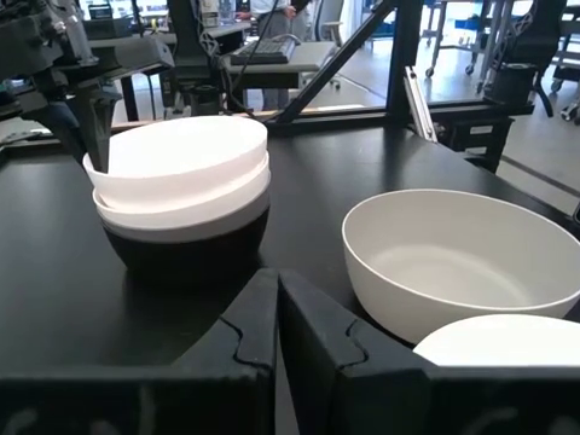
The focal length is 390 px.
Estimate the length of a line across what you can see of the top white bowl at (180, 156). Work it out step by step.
Real size ≈ 14.4 cm
Edges: (94, 184), (266, 135)
Size in the image = √((266 − 94)² + (184 − 135)²) = 179 px
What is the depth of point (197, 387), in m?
0.035
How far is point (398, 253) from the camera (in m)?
0.357
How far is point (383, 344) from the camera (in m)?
0.064
